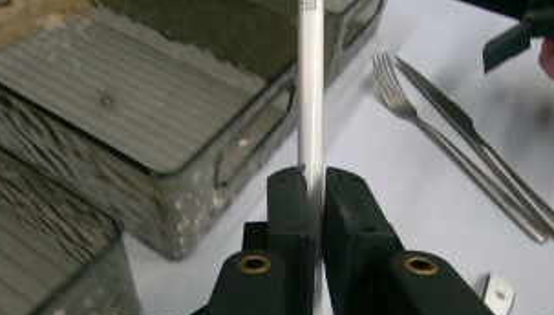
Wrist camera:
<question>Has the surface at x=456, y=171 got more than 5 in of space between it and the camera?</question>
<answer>yes</answer>
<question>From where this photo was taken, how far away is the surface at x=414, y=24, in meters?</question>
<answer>I'd estimate 0.44 m.</answer>
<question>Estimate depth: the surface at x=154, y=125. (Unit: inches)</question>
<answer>I'd estimate 11 in.</answer>
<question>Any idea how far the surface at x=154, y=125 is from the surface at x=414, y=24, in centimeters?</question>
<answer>Approximately 31 cm.</answer>
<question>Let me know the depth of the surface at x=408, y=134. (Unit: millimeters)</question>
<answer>It's about 318 mm away.</answer>
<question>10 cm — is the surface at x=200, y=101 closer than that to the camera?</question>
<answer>no</answer>
